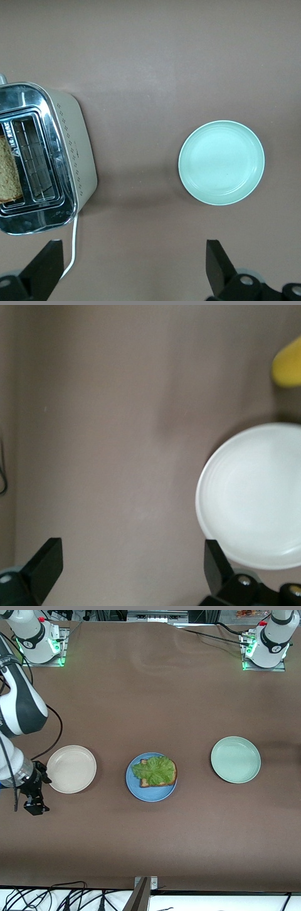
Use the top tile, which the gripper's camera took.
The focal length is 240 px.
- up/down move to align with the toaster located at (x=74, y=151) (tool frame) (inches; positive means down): -1.6
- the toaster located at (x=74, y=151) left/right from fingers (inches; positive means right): -5.0
